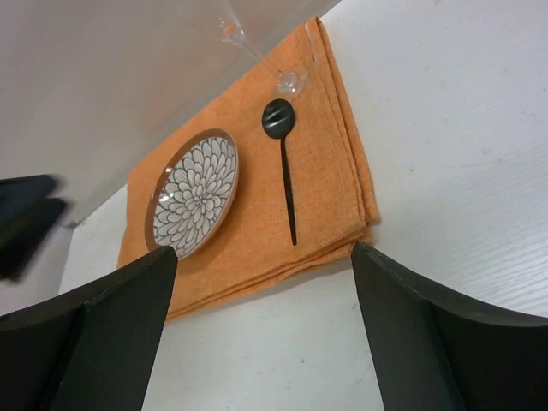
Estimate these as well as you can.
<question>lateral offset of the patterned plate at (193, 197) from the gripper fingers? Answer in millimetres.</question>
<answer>Left: 119 mm.</answer>
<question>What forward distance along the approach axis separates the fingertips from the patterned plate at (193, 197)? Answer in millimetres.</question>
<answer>Approximately 262 mm.</answer>
